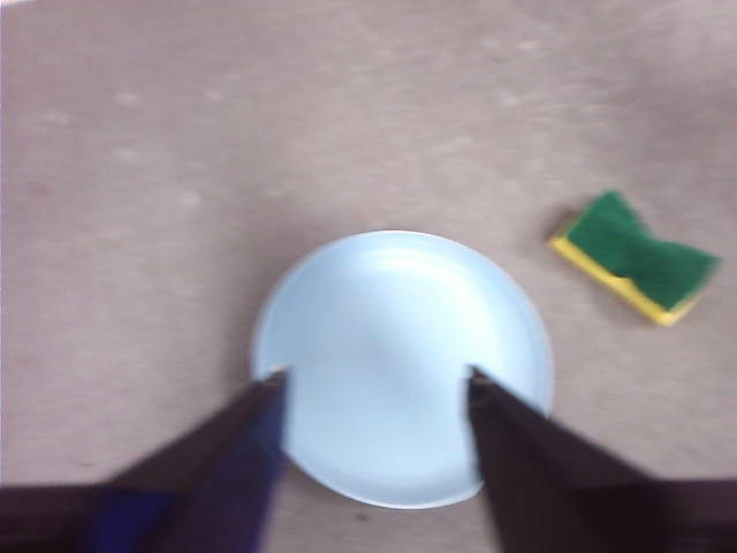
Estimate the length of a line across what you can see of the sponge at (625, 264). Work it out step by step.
True size ≈ 5.5 cm
Endpoints: (609, 290), (649, 229)
Size in pixels = √((649 − 609)² + (290 − 229)²) = 73 px
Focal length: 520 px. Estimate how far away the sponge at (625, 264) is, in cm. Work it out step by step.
Depth = focal length × true size / size in pixels = 520 × 5.5 / 73 = 39.2 cm
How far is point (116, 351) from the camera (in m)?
0.385
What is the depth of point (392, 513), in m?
0.336
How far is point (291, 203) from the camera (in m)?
0.459
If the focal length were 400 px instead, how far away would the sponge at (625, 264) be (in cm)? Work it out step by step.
Depth = focal length × true size / size in pixels = 400 × 5.5 / 73 = 30.1 cm
